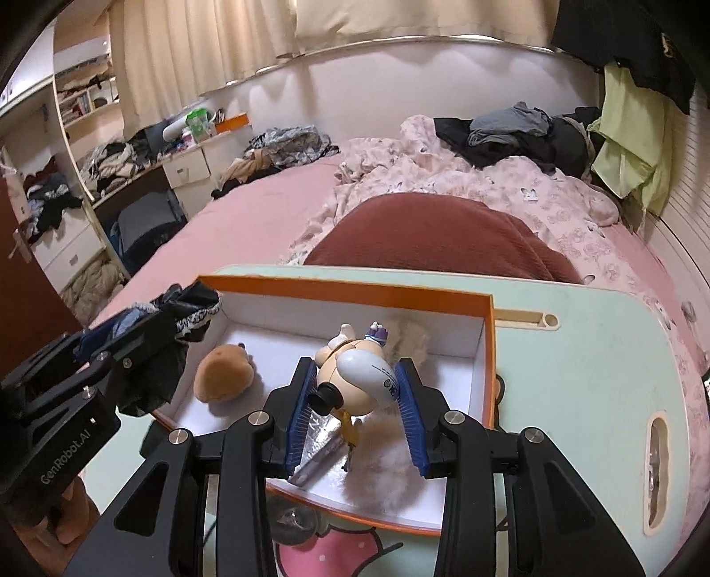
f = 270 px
**Is the camera more than 10 inches away from the brown plush @ 223,377? (Y/N)**
N

**Is the camera more than 2 inches away from the pouch @ 195,306? (Y/N)**
Y

**Is the camera more than 3 inches away from the silver packet @ 320,452? (Y/N)**
Y

